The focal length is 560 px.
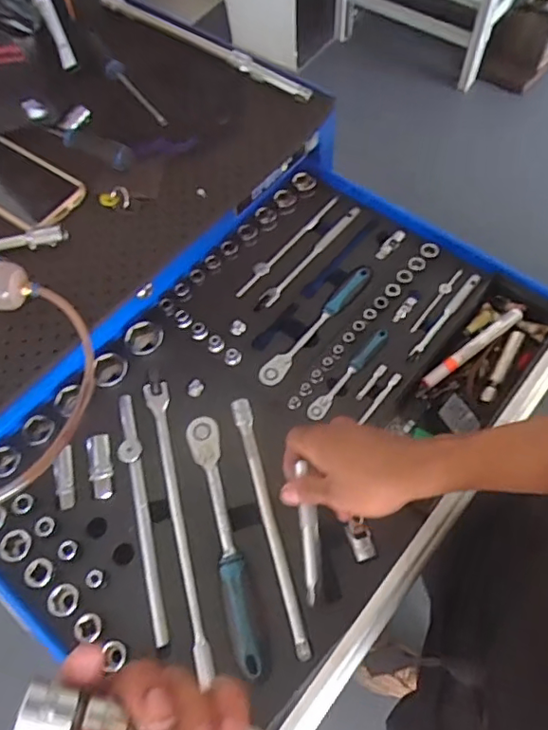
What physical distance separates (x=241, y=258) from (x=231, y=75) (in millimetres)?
244

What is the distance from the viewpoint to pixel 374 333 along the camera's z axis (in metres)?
0.614

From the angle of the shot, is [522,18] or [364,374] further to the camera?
[522,18]

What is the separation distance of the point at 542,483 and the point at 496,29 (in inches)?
86.20

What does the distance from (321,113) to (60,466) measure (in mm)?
520

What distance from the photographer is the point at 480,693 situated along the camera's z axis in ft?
1.306

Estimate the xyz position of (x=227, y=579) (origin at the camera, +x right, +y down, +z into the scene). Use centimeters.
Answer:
(-4.2, 19.4, 50.4)

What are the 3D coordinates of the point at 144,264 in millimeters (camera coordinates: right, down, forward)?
(-137, -107, 590)

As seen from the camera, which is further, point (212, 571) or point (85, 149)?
point (85, 149)

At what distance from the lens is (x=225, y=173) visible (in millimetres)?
638

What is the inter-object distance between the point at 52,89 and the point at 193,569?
562 mm

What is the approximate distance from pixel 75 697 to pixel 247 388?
0.379m

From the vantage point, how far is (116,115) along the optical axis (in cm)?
69.9

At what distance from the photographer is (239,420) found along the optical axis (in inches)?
22.85

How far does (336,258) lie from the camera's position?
2.208 feet

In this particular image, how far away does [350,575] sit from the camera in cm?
50.5

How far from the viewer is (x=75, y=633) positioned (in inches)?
19.03

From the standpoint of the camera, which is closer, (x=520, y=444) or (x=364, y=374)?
(x=520, y=444)

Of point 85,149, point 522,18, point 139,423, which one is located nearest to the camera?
point 139,423

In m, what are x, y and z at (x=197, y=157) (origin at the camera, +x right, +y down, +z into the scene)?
(-0.087, -0.237, 0.637)

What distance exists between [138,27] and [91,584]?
71.8cm

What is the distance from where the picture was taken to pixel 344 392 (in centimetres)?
59.2

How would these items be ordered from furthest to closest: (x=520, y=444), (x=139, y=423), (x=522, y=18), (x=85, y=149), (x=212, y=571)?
(x=522, y=18) > (x=85, y=149) > (x=139, y=423) > (x=212, y=571) > (x=520, y=444)
